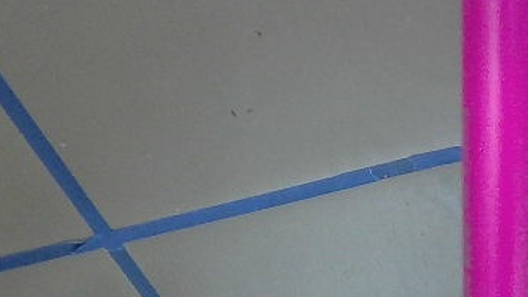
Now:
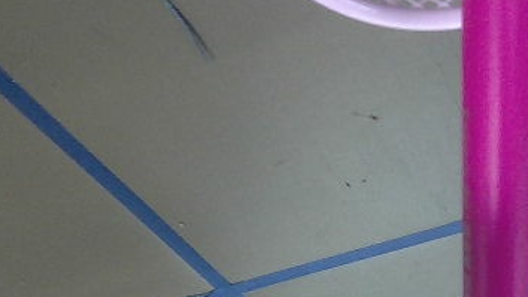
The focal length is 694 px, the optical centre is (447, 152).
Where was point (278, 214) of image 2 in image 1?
[163, 143]
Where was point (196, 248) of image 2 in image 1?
[77, 179]
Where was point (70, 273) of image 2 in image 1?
out of view
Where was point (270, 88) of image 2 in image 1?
out of view
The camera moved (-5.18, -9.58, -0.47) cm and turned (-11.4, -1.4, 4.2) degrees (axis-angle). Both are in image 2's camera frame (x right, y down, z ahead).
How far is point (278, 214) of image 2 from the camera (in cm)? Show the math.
Same point in image 1: (163, 143)
Lens distortion: small
Corrected for the turn = (163, 143) rotated by (11.4, 1.4, -4.2) degrees = (172, 24)
Parallax in y = 24 - 214 = -190 px
Pixels from centre = 24 - 152 = -128 px
Depth = (focal length × move down - pixels from centre × move ahead) / parallax = (694 × (-9.58) - (-128) × (-0.47)) / (-190) = (-6648.52 - 60.16) / (-190) = -6708.68 / (-190) = 35.3 cm
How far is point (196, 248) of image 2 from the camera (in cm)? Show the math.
Same point in image 1: (77, 179)
Lens distortion: small
Corrected for the turn = (77, 179) rotated by (11.4, 1.4, -4.2) degrees = (93, 67)
Parallax in y = 67 - 248 = -181 px
Pixels from centre = 67 - 152 = -85 px
Depth = (focal length × move down - pixels from centre × move ahead) / parallax = (694 × (-9.58) - (-85) × (-0.47)) / (-181) = (-6648.52 - 39.95) / (-181) = -6688.47 / (-181) = 37.0 cm
